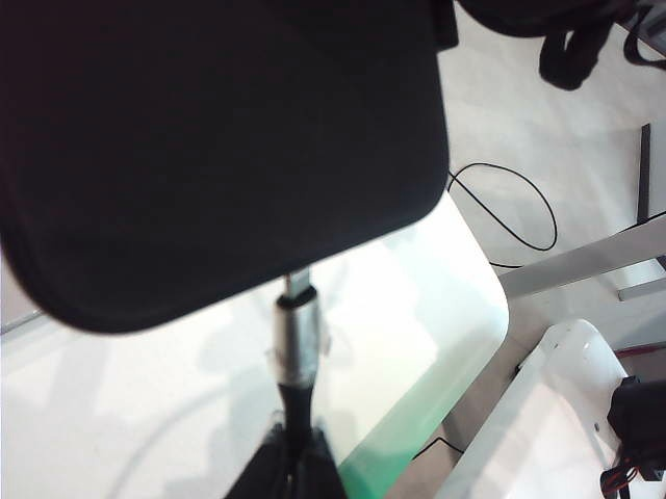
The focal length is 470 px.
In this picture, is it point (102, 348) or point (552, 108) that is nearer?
point (102, 348)

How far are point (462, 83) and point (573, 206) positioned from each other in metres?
0.787

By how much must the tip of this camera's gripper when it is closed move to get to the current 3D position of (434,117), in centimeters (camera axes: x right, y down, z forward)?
(2.8, -6.5, 0.2)

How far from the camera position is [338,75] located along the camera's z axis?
81mm

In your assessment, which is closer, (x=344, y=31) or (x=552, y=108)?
(x=344, y=31)

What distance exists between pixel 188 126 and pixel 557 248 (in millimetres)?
2101

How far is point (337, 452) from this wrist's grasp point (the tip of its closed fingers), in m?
0.216

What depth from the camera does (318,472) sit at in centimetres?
8.0

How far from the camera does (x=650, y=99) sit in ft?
11.830

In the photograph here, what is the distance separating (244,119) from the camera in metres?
0.070

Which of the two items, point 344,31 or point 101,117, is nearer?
point 101,117

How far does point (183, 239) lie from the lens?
0.063 meters

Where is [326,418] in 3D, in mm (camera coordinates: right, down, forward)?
(-10, 105, 295)

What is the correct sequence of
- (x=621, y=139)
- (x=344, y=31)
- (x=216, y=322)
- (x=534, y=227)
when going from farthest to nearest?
(x=621, y=139) → (x=534, y=227) → (x=216, y=322) → (x=344, y=31)

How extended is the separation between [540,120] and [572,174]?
0.999 ft

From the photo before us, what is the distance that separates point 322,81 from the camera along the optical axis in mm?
78

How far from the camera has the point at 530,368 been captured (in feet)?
1.168

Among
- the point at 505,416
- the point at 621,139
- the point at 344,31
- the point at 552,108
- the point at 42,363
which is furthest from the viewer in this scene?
the point at 621,139

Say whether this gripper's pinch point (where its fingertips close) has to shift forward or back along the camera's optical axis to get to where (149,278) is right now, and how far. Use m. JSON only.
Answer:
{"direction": "back", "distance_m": 0.035}

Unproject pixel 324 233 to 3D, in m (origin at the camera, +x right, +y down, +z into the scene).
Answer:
(-0.003, -0.003, 0.079)

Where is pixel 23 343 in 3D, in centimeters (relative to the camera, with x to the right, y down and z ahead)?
(-14.2, 4.1, 21.1)

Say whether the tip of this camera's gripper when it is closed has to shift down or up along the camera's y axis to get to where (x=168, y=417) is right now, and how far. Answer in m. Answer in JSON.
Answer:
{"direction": "down", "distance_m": 0.045}

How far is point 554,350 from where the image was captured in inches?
14.21

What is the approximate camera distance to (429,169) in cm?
9.5

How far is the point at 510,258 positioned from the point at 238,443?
1627 mm

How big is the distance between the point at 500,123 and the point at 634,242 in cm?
139.5

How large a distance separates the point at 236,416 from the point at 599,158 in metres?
2.796
